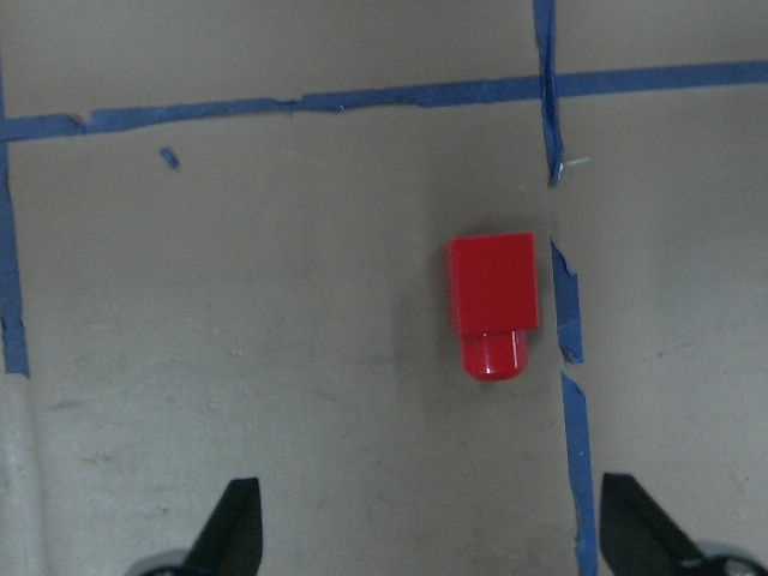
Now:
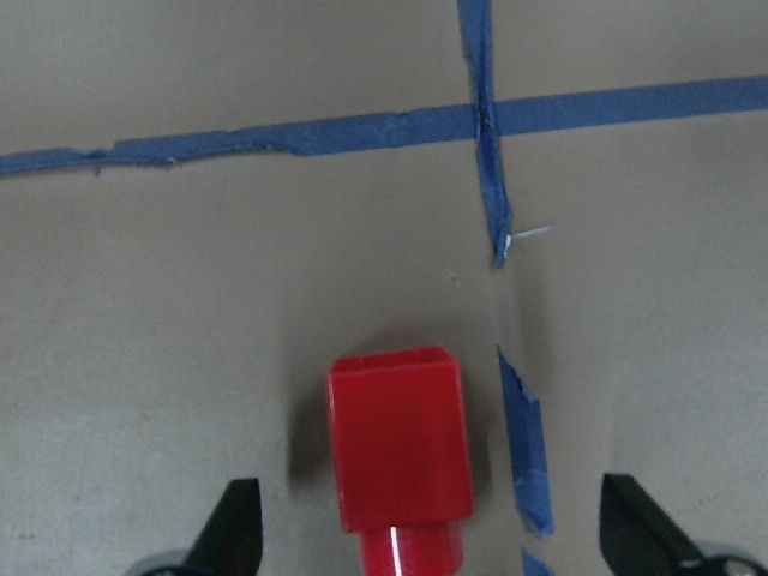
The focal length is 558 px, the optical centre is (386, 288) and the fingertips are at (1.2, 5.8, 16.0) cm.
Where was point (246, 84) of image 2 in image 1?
[390, 59]
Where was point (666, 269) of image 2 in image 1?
[667, 190]
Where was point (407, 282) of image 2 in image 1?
[493, 193]
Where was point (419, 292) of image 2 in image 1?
[500, 199]
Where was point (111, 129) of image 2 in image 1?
[300, 85]
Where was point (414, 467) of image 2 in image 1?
[502, 296]
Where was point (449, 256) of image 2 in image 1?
[521, 176]
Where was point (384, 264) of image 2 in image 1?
[478, 180]
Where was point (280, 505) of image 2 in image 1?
[413, 324]
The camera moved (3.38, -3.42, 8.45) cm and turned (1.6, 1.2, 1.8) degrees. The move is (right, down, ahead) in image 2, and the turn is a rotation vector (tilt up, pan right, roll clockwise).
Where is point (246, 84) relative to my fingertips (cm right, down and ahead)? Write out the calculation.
In image 1: (390, 59)
Lens distortion: small
Corrected for the turn = (390, 59) rotated by (-1.6, -1.2, -1.8) degrees = (371, 77)
Parallax in x = 371 - 246 = 125 px
Pixels from centre = 371 - 386 = -15 px
Depth = (focal length * move right - pixels from centre * move ahead) / parallax = (558 * 3.38 - (-15) * 8.45) / 125 = (1886.04 - (-126.75)) / 125 = 2012.79 / 125 = 16.1 cm
Right of the camera = (x - centre x) * depth / focal length = (246 - 386) * 16.1 / 558 = -4.0 cm
Down from the camera = (y - centre y) * depth / focal length = (84 - 288) * 16.1 / 558 = -5.9 cm
From the fingertips = (right, down, depth) - fingertips = (-4.0, -5.9, 16.1) - (1.2, 5.8, 16.0) = (-5.2, -11.7, 0.1) cm
If I closed now, would that point be between the fingertips? no
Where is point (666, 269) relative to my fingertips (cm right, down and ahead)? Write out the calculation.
In image 1: (667, 190)
Lens distortion: small
Corrected for the turn = (667, 190) rotated by (-1.6, -1.2, -1.8) degrees = (648, 198)
Parallax in y = 198 - 269 = -71 px
Pixels from centre = 198 - 288 = -90 px
Depth = (focal length * move down - pixels from centre * move ahead) / parallax = (558 * (-3.42) - (-90) * 8.45) / (-71) = (-1908.36 - (-760.5)) / (-71) = -1147.86 / (-71) = 16.2 cm
Right of the camera = (x - centre x) * depth / focal length = (666 - 386) * 16.2 / 558 = 8.1 cm
Down from the camera = (y - centre y) * depth / focal length = (269 - 288) * 16.2 / 558 = -0.6 cm
From the fingertips = (right, down, depth) - fingertips = (8.1, -0.6, 16.2) - (1.2, 5.8, 16.0) = (6.9, -6.4, 0.2) cm
If I closed now, would that point be between the fingertips? no
